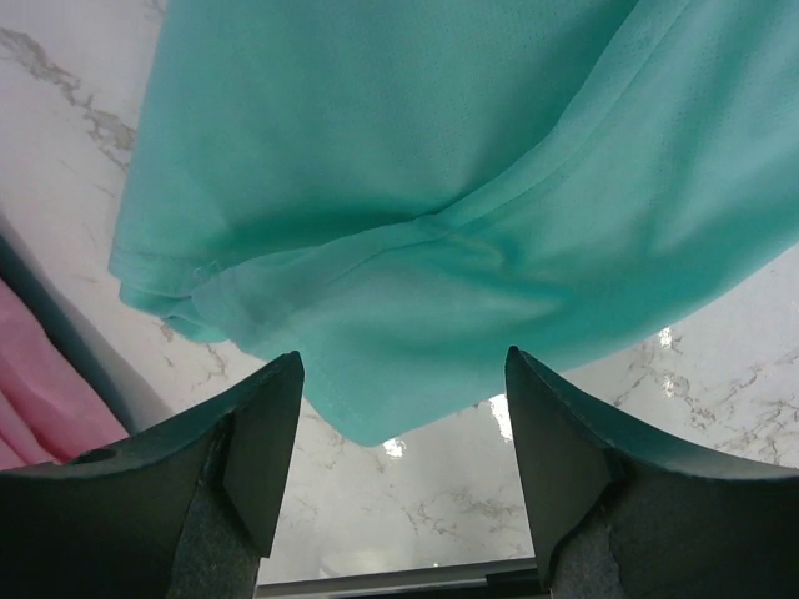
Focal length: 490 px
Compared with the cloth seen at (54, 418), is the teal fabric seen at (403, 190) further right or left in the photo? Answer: right
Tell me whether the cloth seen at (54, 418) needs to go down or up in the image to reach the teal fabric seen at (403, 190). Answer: up
